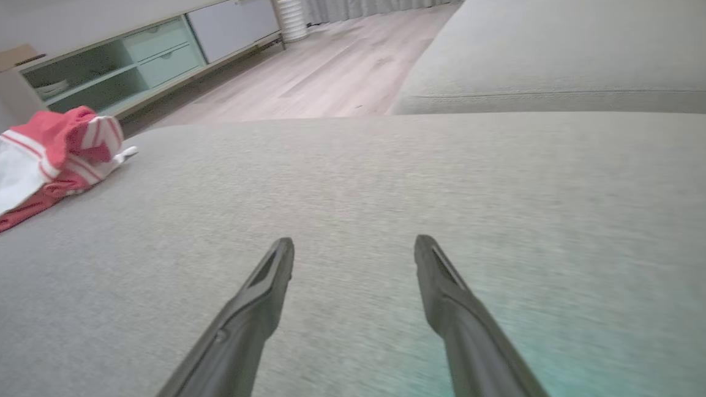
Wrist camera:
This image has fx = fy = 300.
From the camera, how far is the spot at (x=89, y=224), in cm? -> 25.0
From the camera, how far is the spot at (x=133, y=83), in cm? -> 184.0
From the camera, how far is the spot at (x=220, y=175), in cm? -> 26.4
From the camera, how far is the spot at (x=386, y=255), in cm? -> 14.9
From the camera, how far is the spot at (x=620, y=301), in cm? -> 10.8
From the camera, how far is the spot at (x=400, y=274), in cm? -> 13.8
